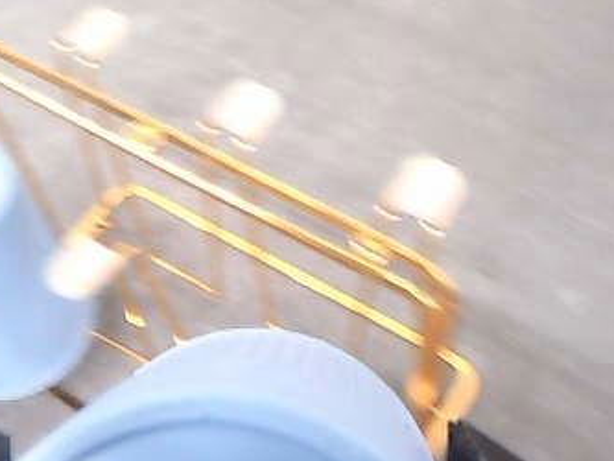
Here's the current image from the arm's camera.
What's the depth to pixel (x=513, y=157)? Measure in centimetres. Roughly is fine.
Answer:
~49 cm
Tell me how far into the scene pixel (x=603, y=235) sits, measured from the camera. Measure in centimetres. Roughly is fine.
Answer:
~46 cm
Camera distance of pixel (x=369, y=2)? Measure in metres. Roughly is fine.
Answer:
~0.58 m
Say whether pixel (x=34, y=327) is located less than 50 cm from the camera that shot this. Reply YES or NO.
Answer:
YES
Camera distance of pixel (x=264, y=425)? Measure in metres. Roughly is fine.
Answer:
~0.09 m
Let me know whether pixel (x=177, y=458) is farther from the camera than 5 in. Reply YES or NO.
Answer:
NO
